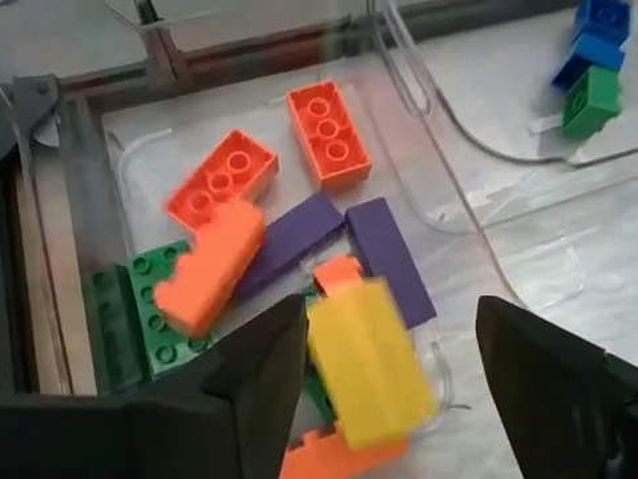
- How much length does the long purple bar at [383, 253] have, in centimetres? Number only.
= 7
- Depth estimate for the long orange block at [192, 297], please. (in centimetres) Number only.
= 21
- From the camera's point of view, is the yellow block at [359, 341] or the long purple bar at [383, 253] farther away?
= long purple bar
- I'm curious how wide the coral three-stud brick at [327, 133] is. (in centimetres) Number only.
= 4
